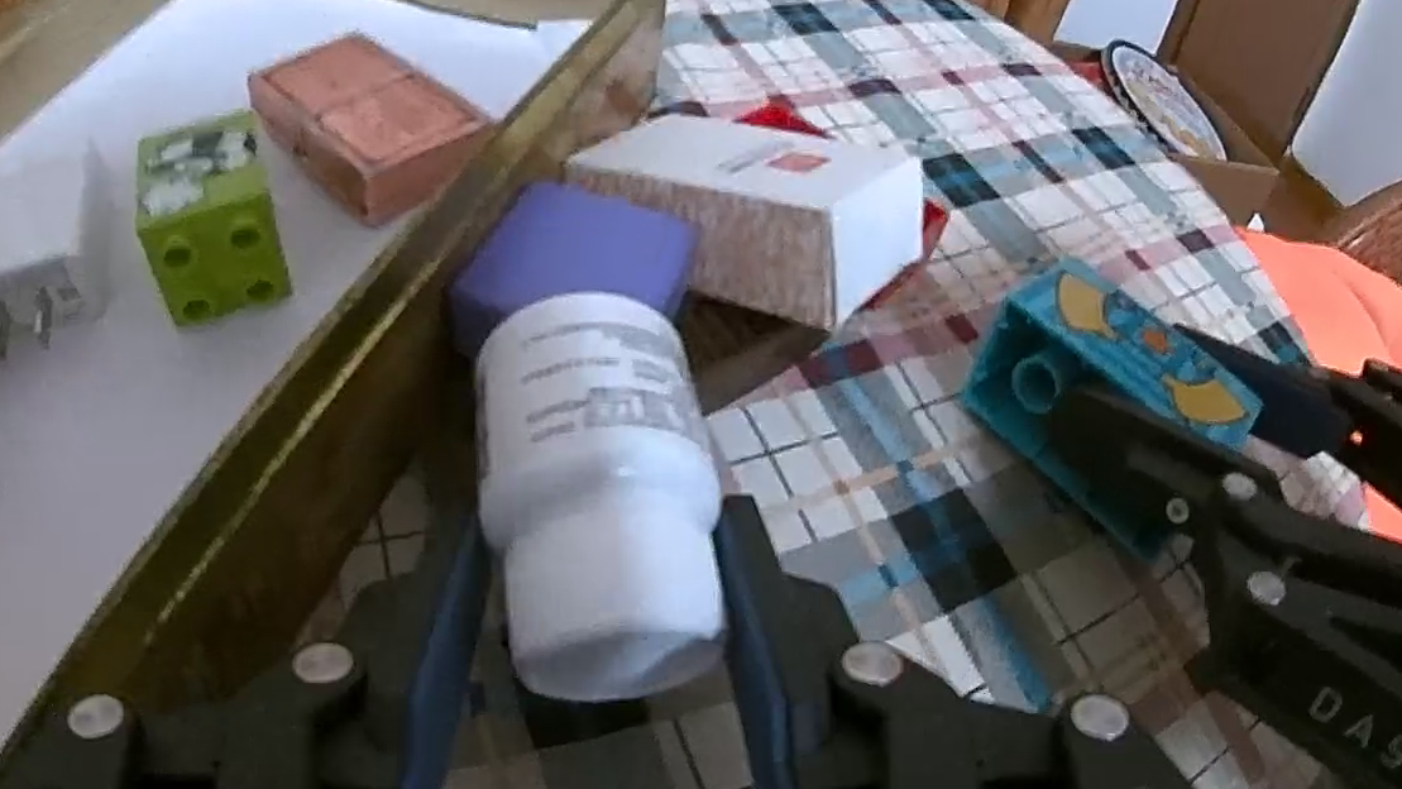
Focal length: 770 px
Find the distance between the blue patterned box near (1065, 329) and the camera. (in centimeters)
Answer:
Estimated at 14.3 centimeters.
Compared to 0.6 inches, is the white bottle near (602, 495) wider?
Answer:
yes
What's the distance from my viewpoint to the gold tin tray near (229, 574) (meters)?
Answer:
That's 0.101 meters.
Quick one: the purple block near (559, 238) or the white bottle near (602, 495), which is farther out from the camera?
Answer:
That's the purple block.
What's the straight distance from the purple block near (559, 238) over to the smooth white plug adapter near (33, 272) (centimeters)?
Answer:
About 12.5 centimeters, straight-line.
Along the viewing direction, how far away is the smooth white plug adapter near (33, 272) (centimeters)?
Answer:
I'd say 14.7 centimeters.
